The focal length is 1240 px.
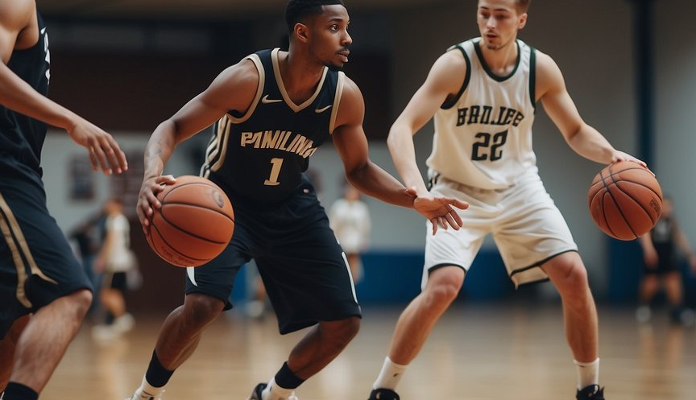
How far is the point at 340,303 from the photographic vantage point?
5.03 m

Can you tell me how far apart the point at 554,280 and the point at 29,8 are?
8.30 ft

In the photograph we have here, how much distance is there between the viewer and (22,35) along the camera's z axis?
411 cm

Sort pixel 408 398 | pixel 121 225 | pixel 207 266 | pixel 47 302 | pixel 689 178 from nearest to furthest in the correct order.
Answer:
pixel 47 302 → pixel 207 266 → pixel 408 398 → pixel 121 225 → pixel 689 178

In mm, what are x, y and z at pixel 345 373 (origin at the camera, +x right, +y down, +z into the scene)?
(-21, 1261, 8964)

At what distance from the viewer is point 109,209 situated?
597 inches

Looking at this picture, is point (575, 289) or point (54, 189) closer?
point (575, 289)

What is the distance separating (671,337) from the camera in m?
12.9

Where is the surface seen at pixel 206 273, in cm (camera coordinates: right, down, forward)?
(-56, 29, 489)

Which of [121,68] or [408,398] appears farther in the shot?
[121,68]

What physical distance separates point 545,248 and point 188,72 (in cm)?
1828

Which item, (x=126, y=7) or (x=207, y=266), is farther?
(x=126, y=7)

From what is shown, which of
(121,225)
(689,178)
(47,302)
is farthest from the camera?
(689,178)

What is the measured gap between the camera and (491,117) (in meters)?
5.49

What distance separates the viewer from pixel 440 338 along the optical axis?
13.1m

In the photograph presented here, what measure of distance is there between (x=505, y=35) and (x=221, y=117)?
1.32m

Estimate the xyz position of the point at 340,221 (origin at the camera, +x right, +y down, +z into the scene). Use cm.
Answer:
(-12, 33, 1853)

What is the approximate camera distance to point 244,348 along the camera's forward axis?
11687mm

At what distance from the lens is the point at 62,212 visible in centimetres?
2159

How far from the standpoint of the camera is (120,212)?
15253 millimetres

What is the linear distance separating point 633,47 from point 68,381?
44.3ft

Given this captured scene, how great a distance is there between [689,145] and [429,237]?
14262 millimetres

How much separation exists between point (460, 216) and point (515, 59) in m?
0.75
